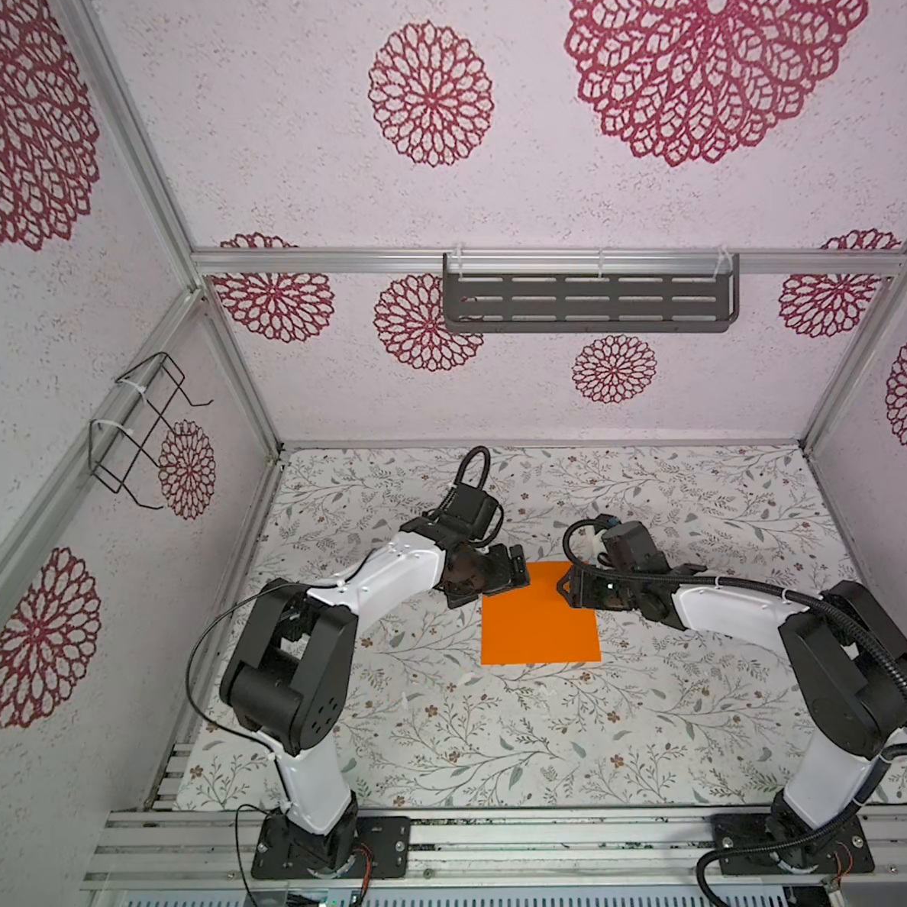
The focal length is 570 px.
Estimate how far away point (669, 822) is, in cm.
78.7
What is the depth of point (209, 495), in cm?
104.6
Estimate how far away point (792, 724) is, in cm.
86.4
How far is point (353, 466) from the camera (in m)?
1.205
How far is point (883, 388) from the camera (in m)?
1.050
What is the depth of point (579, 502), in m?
1.146
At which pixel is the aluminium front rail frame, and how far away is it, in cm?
(140, 847), 76.8 cm
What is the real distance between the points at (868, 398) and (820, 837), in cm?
81.5
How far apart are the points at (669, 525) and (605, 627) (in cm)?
26.0
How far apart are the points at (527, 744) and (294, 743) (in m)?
0.440
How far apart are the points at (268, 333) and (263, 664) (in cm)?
77.0
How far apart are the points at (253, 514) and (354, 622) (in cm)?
80.2
